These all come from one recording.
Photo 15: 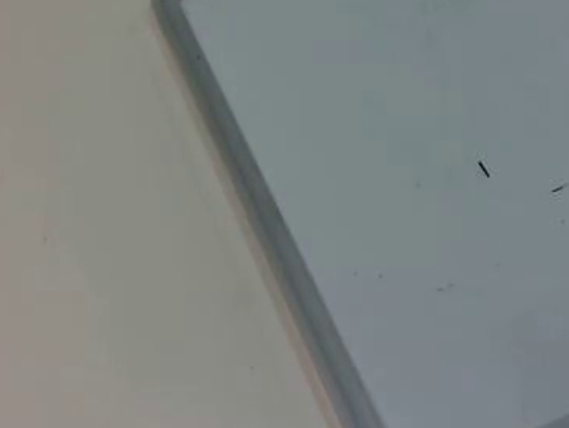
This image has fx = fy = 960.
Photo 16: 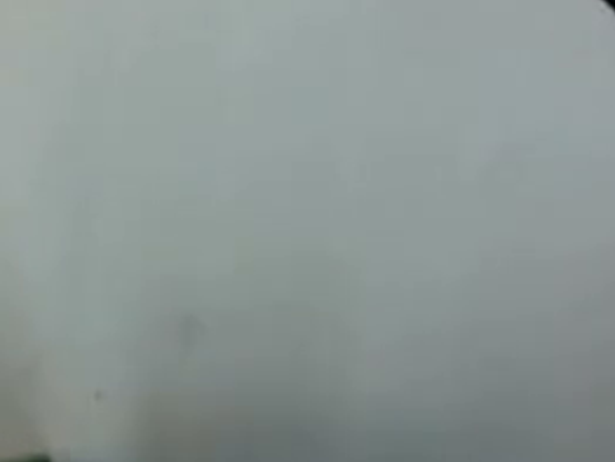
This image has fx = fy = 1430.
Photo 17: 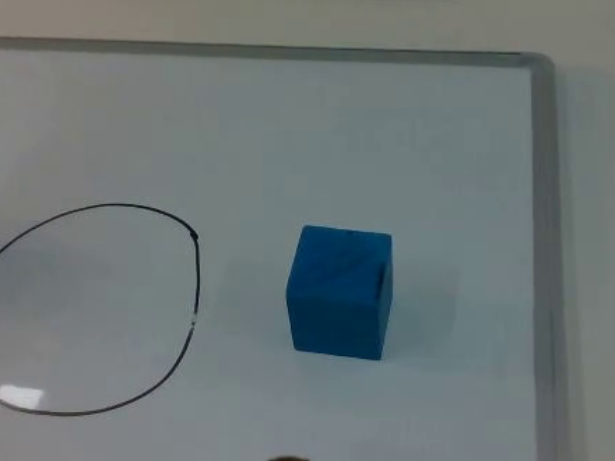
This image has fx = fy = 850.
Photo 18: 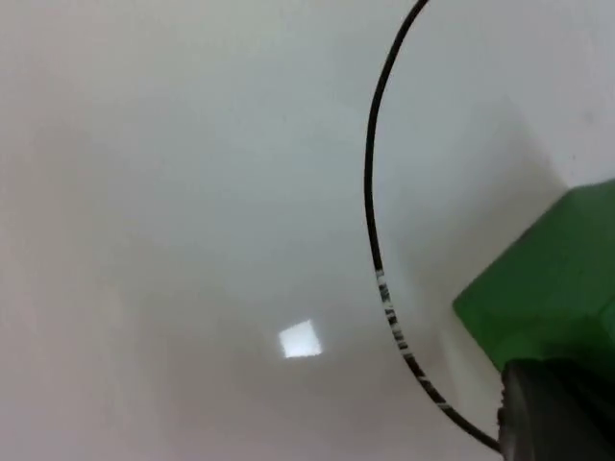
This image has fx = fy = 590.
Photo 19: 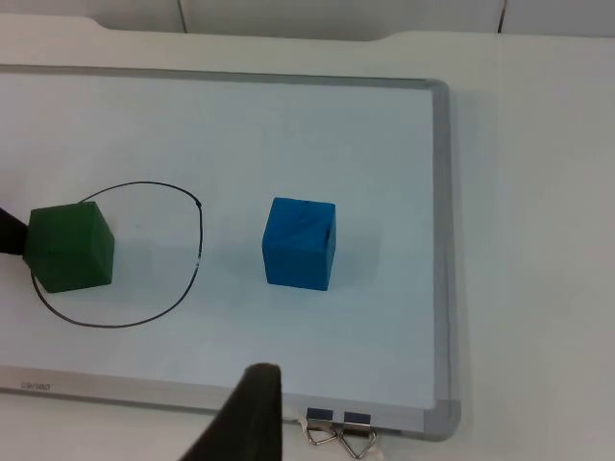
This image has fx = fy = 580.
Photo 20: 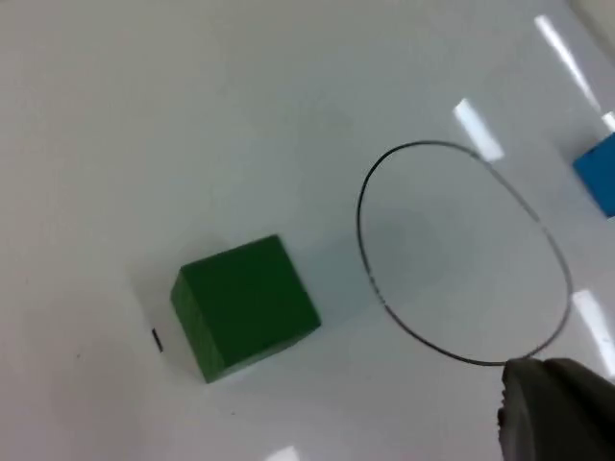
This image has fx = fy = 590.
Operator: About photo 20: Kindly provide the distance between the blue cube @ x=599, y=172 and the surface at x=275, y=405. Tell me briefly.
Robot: My estimate is 29.1 cm.
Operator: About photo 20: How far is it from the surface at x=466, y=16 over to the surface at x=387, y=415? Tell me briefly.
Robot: That's roughly 32.1 cm.
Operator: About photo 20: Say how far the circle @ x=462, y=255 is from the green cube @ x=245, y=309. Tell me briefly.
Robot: The distance is about 16.7 cm.
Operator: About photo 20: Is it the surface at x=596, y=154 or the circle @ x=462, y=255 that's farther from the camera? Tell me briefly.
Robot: The surface at x=596, y=154 is further.
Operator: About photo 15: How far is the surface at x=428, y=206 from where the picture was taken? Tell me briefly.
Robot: Close to 49.0 cm.
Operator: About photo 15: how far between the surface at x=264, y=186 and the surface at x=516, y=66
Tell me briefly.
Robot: Close to 16.2 cm.
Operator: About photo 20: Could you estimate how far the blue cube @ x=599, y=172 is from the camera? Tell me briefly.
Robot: Its depth is about 42.5 cm.
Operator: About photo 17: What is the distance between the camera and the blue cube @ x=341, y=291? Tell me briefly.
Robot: Depth: 42.9 cm.
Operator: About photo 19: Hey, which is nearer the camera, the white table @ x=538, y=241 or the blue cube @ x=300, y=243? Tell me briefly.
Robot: The closer one is the blue cube.
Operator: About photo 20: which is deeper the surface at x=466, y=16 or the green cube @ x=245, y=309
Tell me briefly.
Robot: I think the surface at x=466, y=16.
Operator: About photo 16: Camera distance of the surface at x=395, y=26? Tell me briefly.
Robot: 16.0 cm or so.
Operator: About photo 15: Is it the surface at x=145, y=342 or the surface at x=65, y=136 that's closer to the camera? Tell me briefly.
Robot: The surface at x=145, y=342 is in front.
